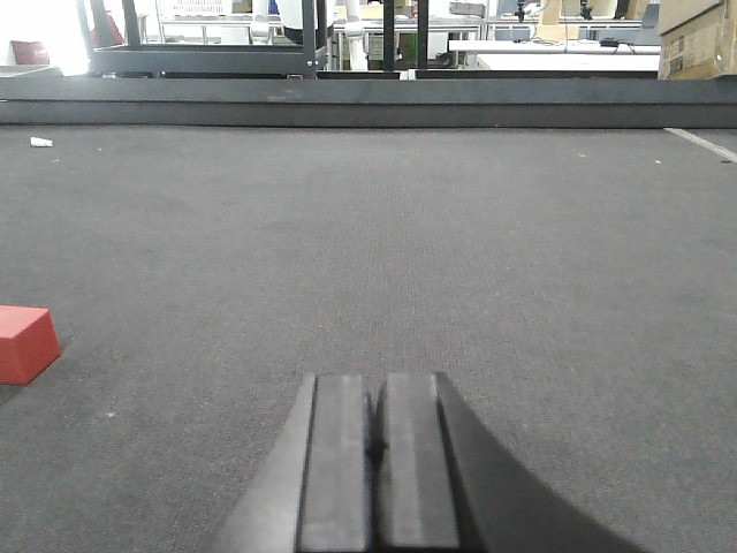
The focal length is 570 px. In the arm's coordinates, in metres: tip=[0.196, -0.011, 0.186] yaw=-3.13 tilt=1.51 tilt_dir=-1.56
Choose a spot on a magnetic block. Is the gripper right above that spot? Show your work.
Magnetic block: pixel (23, 341)
Spot straight below the gripper: (368, 399)
Offset right in the picture ≈ -0.210 m
Offset up in the picture ≈ 0.198 m
Picture right, in the arm's axes = (cos(yaw), sin(yaw)) = (cos(-3.13), sin(-3.13)) = (-1.000, -0.012)
Picture up, in the arm's axes = (-sin(yaw), cos(yaw)) = (0.012, -1.000)
Move = offset right * picture right + offset up * picture up = -0.210 * (-1.000, -0.012) + 0.198 * (0.012, -1.000) = (0.212, -0.195) m
Goal = tip + move = (0.196, -0.011) + (0.212, -0.195) = (0.408, -0.206) m
Length of the move = sqrt(0.212^2 + (-0.195)^2) = 0.288 m
Lined up (within 0.02 m)? 0.288 >= 0.02, so no
